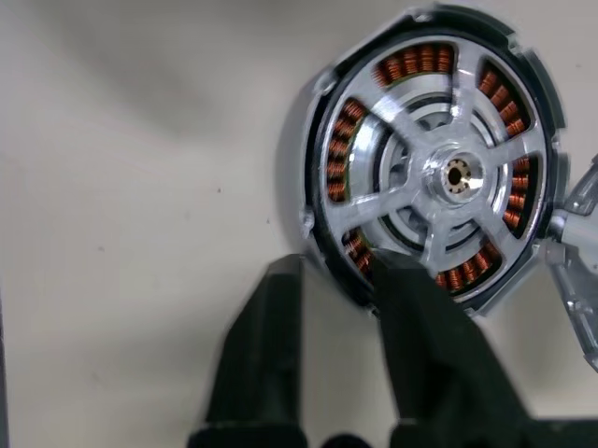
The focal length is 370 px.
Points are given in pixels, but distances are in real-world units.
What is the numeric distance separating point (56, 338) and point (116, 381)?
0.84 inches

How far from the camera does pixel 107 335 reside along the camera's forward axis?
0.354ft

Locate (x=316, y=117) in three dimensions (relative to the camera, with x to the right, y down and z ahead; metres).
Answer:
(0.005, -0.031, 0.104)

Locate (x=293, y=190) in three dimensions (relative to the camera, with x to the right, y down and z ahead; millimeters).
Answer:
(-1, -11, 117)

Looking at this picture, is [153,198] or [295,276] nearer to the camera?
[295,276]

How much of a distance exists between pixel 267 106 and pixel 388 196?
4.6 centimetres

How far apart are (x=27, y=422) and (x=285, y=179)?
101 mm

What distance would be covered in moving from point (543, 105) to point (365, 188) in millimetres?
60

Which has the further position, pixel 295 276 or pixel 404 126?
pixel 404 126

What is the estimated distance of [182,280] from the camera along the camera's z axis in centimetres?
11.3

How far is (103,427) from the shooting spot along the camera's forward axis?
0.357 feet

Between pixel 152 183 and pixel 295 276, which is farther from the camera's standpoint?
pixel 152 183

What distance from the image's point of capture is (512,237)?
0.118 meters

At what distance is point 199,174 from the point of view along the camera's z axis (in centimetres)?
11.1

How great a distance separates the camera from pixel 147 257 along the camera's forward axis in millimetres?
109

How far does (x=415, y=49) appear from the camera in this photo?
4.11 inches

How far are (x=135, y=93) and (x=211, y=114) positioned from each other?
0.022 m

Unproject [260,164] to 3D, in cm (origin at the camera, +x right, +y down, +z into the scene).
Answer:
(-1.1, -1.9, 11.5)

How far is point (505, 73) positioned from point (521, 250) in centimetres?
5.6

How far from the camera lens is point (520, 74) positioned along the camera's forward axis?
10.9 cm

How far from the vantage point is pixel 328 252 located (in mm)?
107
